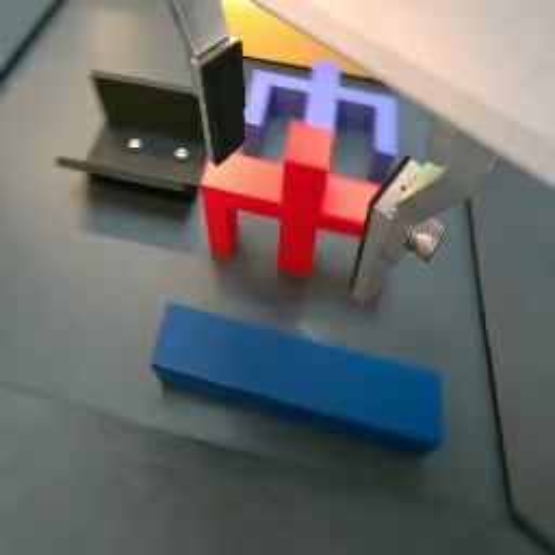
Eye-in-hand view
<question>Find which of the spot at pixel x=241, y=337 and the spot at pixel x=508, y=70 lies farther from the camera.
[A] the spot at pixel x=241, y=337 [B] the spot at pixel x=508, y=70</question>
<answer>[A]</answer>
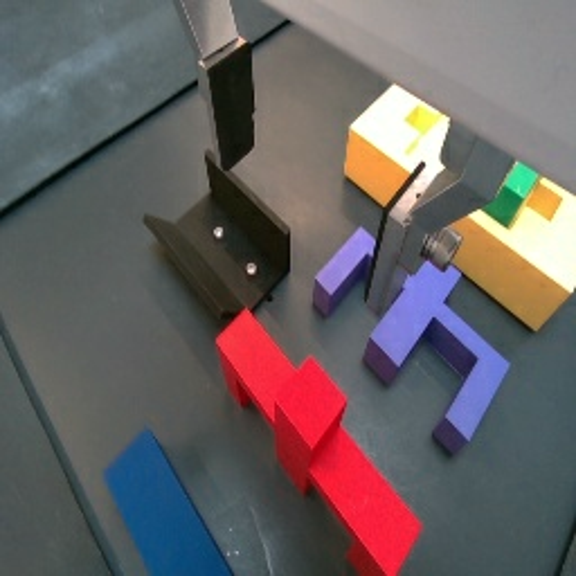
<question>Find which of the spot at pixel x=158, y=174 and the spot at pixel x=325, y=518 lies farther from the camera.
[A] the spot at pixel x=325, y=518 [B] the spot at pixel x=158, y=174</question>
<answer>[B]</answer>
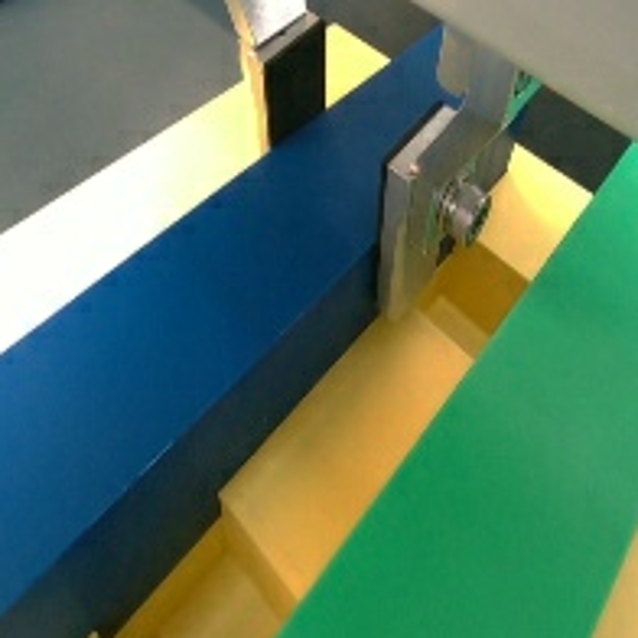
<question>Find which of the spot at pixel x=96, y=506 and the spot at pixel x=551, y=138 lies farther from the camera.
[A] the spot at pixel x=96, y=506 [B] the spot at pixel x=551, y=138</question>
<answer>[B]</answer>
